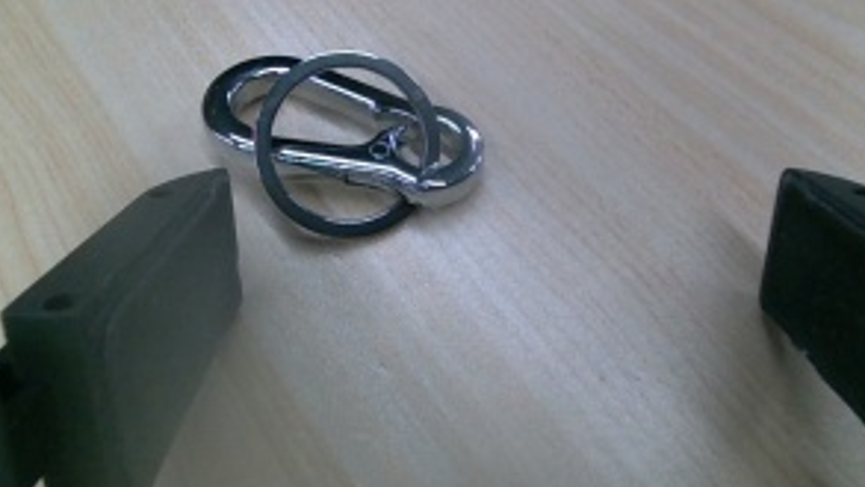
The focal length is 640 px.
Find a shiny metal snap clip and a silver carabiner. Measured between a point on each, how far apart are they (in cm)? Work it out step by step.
Shiny metal snap clip: pixel (429, 181), depth ≈ 10.6 cm
Silver carabiner: pixel (364, 163), depth ≈ 10.7 cm
Difference in the image plane ≈ 1.1 cm
Depth difference = 10.7 - 10.6 = 0.1 cm
Total distance = √(difference in the image plane² + depth difference²) = √(1.1² + 0.1²) = 1.1 cm
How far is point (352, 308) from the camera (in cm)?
10.1
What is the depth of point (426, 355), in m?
0.097
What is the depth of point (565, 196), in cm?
11.0
